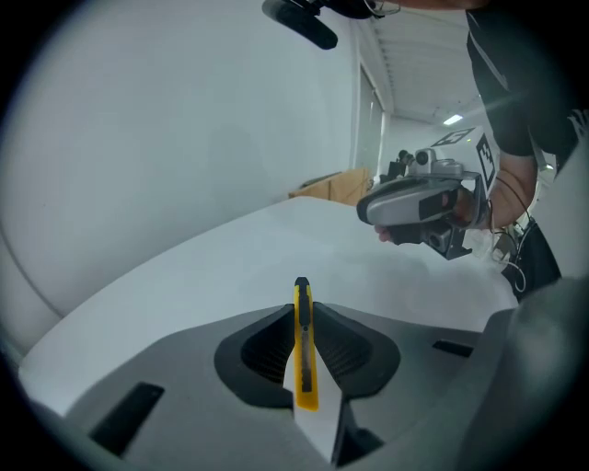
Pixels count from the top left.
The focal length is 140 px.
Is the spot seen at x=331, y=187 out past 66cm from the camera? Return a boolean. true
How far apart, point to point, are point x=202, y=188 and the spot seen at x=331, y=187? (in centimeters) 74.4
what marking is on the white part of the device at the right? black and white square tag markers
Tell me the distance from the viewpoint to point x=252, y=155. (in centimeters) 43.2
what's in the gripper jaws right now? The gripper is holding a yellow and black utility knife.
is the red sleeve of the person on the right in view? The person's sleeve is in view, but it's black, not red.
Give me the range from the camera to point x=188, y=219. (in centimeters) 33.2
